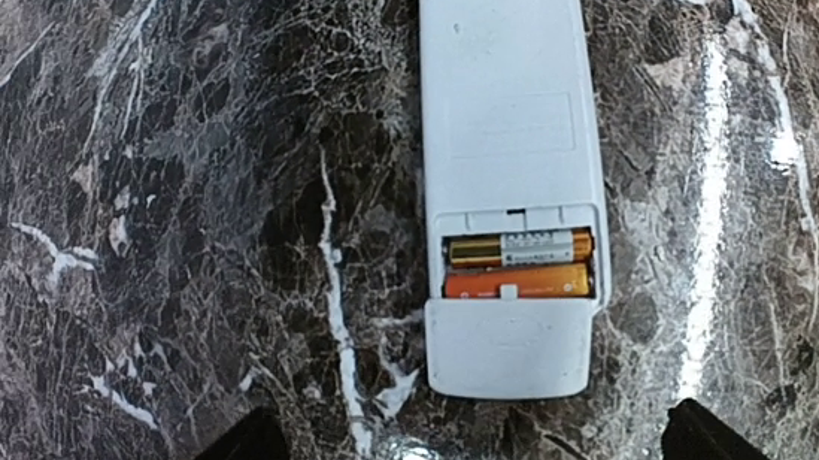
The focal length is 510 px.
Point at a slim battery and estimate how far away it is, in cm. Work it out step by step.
Position in the image: (558, 281)
Edge pixels: (446, 282), (588, 279)
Apparent size = √((588 − 446)² + (282 − 279)²) = 142 px
Physical size ≈ 4.2 cm
Distance from the camera = focal length × physical size / apparent size = 510 × 4.2 / 142 = 15.1 cm
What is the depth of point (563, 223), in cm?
14.8
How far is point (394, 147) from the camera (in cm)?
17.3
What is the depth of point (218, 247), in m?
0.172
